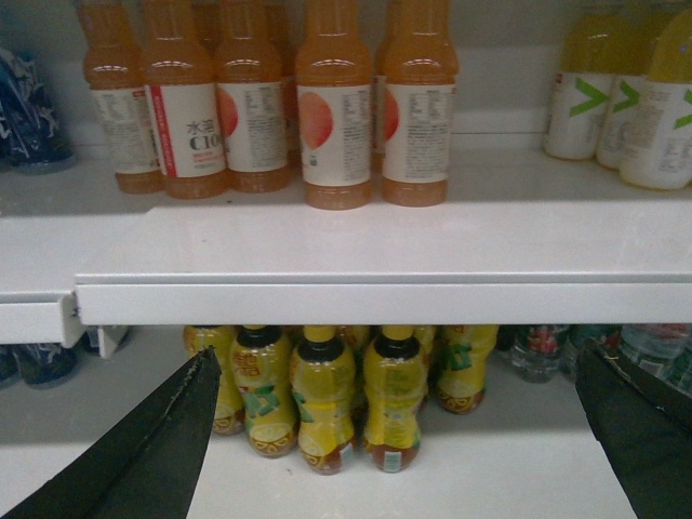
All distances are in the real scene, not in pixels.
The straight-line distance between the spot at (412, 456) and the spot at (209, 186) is 14.6 inches.
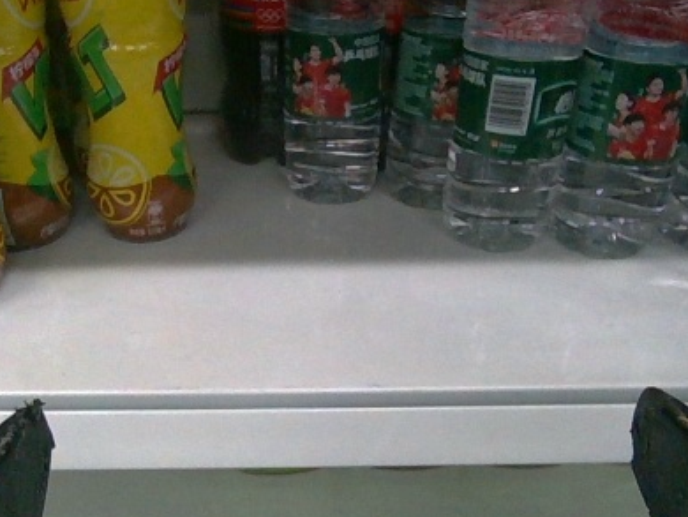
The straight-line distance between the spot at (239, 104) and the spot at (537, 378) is 12.0 inches.
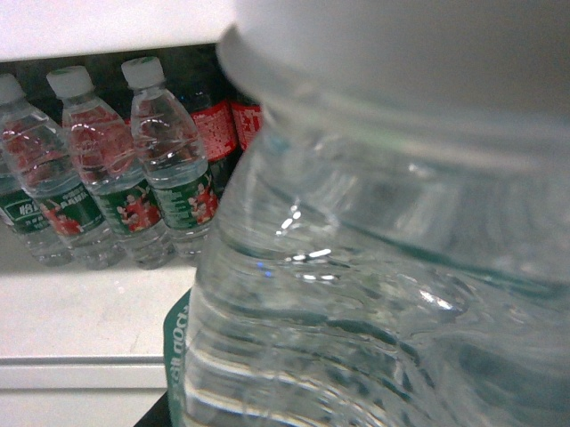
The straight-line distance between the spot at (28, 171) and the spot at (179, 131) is 6.2 inches.
